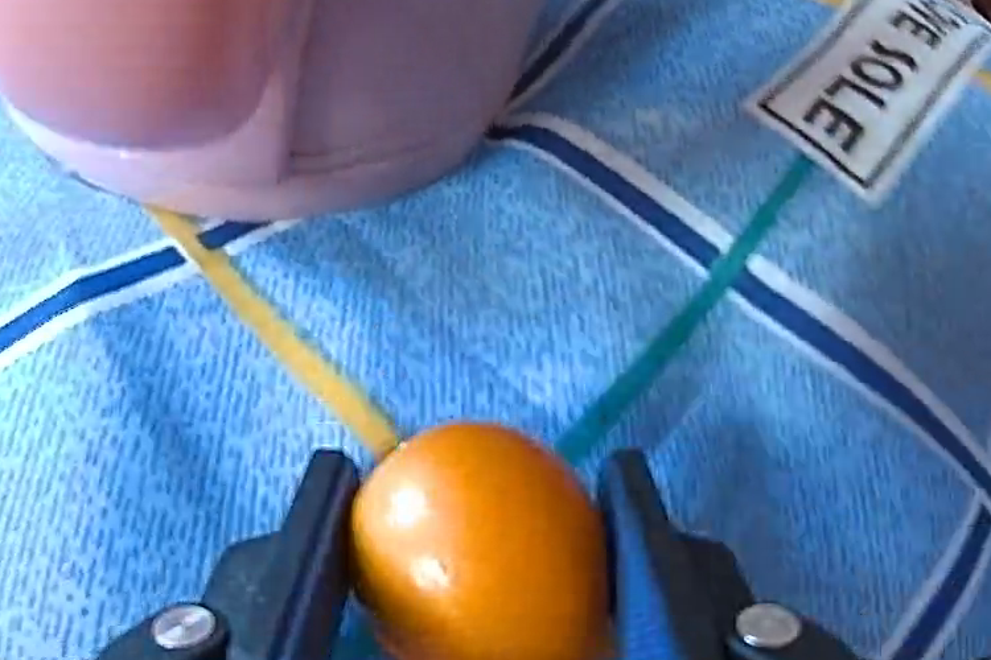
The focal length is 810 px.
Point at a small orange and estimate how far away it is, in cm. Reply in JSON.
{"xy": [482, 581], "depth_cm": 9.4}
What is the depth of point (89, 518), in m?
0.095
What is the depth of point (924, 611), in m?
0.109
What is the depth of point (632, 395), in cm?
12.8
